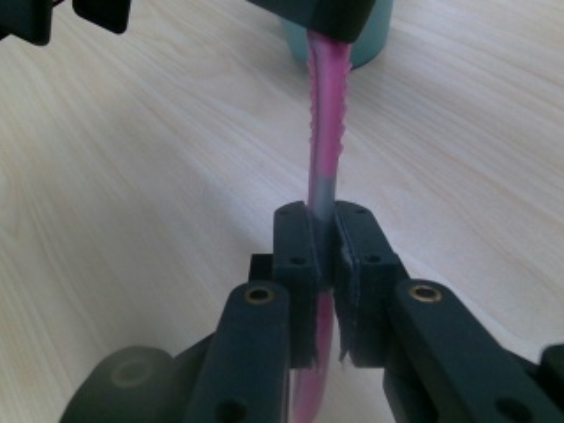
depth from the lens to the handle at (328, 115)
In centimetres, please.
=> About 8.0 cm
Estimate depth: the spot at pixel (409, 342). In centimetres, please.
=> About 6.3 cm
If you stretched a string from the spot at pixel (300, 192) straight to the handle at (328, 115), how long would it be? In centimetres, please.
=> About 14.3 cm
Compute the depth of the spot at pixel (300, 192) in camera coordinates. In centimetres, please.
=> About 22.3 cm
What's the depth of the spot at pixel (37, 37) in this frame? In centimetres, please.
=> About 11.0 cm
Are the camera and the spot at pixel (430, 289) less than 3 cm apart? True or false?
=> False
